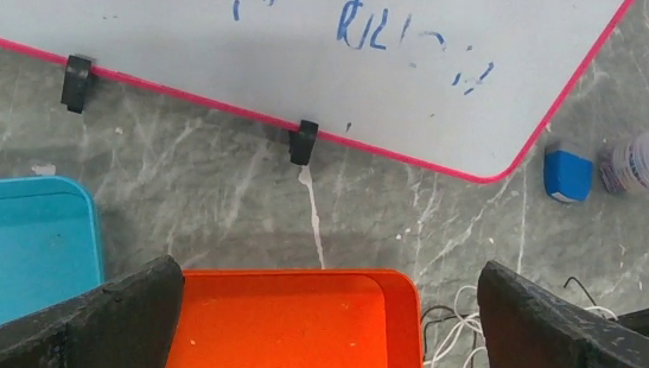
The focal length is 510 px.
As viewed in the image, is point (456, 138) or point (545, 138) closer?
point (456, 138)

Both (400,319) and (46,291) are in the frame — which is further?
(400,319)

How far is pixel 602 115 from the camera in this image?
0.534 metres

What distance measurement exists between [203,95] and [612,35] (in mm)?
473

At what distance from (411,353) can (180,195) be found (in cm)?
19.8

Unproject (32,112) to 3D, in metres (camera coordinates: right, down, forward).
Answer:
(-0.192, -0.047, 0.347)

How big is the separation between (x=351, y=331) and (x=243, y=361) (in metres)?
0.083

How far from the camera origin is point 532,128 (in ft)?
1.264

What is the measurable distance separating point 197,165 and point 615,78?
461 mm

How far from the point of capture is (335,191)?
1.339 ft

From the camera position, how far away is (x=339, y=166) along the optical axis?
16.33 inches

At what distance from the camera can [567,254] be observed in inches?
18.74

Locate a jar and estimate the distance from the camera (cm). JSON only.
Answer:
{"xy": [644, 162], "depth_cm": 46.6}

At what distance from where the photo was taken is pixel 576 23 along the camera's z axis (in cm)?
33.7

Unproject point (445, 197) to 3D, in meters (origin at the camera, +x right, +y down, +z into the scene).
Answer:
(0.106, 0.012, 0.443)

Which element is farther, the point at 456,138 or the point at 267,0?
the point at 456,138

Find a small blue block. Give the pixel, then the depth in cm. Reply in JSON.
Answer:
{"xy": [566, 172], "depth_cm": 47.0}

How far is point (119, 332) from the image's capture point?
10.9cm

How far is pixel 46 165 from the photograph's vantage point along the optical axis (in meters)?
0.343
